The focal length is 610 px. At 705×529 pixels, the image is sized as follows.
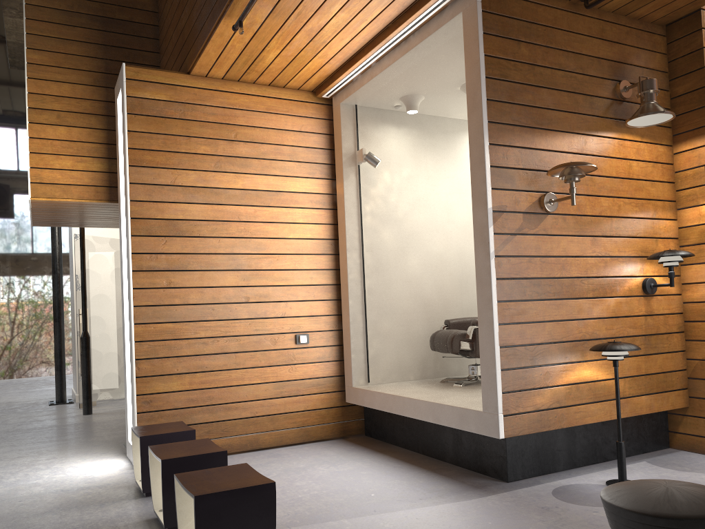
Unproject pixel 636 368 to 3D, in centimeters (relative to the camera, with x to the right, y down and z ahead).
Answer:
(191, 49, 410)

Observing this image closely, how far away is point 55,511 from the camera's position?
3.61 metres

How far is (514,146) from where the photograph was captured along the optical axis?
372 centimetres

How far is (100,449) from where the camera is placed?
5367mm

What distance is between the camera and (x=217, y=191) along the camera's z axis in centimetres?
494

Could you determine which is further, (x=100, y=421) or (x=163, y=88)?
(x=100, y=421)

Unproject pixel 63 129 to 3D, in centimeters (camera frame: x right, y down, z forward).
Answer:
(-262, -150, 553)

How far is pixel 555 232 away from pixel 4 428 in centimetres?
617

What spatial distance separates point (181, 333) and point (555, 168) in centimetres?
298

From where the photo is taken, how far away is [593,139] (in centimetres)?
402

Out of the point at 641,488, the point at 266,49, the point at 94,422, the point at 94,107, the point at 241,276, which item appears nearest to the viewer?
the point at 641,488

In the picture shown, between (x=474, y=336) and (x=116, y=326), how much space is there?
5716mm

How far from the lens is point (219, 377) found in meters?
4.88

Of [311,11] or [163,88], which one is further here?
[163,88]

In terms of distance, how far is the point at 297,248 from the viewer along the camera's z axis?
17.2ft

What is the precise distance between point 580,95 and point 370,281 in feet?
7.35

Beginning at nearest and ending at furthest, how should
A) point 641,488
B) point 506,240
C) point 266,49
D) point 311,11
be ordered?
point 641,488 < point 506,240 < point 311,11 < point 266,49

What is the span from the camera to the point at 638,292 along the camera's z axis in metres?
4.15

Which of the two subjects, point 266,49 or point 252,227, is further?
point 252,227

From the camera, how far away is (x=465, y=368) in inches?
227

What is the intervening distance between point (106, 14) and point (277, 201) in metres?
2.56

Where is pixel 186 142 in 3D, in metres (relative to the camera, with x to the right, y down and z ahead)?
(-1.32, -1.21, 4.85)

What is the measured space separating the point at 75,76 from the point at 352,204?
284 cm
